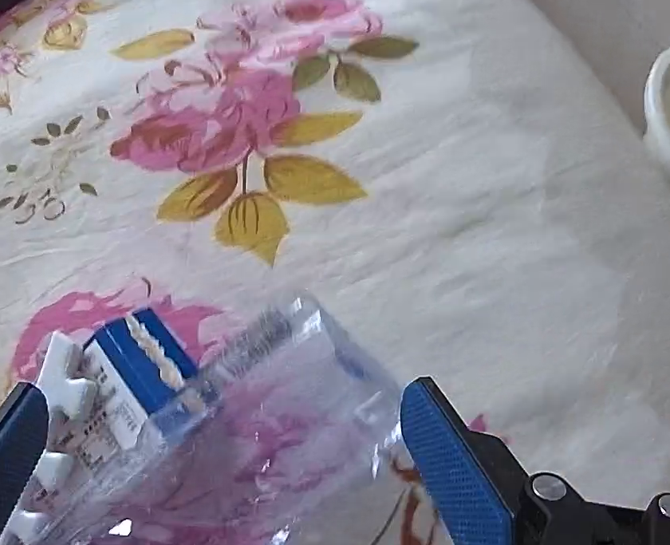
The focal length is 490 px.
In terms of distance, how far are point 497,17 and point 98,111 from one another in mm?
210

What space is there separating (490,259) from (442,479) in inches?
3.81

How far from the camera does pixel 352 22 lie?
21.5 cm

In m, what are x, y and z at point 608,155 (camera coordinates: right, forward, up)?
(0.114, 0.174, 0.045)

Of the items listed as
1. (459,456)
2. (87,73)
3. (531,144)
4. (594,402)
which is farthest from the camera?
(87,73)

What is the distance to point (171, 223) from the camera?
0.668 ft

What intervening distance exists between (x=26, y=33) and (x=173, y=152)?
0.658ft

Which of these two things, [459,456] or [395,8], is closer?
[459,456]

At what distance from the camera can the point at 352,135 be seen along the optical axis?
0.198m

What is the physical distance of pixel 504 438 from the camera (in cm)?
15.5

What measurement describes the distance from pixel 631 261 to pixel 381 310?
9.9cm

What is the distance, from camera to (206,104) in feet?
0.708

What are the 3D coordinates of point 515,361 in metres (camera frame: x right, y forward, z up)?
(0.064, 0.162, -0.030)

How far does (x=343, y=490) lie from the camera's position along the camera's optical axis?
0.527 feet

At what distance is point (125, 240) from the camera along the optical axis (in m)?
0.206

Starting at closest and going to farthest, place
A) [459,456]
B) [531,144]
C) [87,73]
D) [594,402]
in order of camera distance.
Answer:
[459,456] → [594,402] → [531,144] → [87,73]

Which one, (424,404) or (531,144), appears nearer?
(424,404)

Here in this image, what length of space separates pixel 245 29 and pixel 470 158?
5.34 inches

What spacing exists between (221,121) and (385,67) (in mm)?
79

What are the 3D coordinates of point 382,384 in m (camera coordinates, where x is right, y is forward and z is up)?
(0.017, 0.169, -0.039)

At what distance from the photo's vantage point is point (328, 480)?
0.162 meters

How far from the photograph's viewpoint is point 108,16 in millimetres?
257
